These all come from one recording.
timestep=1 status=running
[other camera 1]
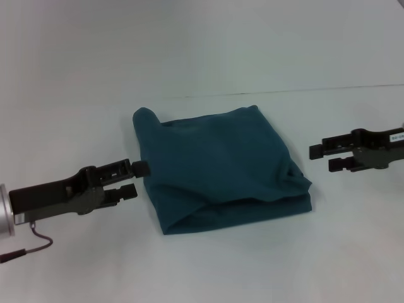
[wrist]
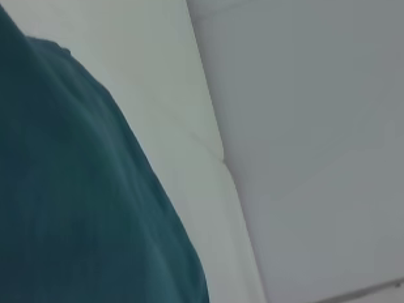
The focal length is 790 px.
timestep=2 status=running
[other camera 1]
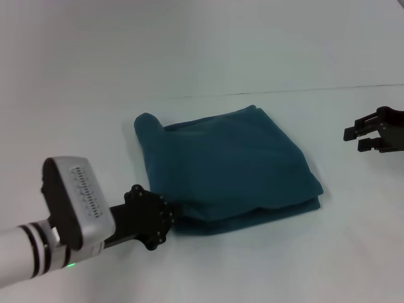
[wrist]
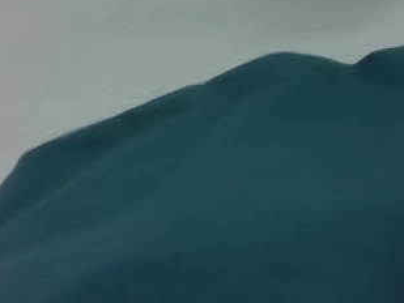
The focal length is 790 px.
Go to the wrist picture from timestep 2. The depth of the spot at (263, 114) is three hundred ten millimetres.
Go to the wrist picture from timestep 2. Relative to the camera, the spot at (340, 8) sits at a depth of five hundred fourteen millimetres.
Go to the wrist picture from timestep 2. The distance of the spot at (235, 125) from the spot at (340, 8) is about two hundred thirty-three millimetres.
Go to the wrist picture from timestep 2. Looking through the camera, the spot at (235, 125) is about three hundred nine millimetres away.
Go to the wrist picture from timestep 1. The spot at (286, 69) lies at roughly nine hundred eighteen millimetres from the camera.
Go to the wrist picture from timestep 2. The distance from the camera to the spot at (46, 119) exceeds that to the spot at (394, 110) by two hundred seventeen millimetres.
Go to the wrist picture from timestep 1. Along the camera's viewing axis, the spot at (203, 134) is eight hundred forty-five millimetres out.
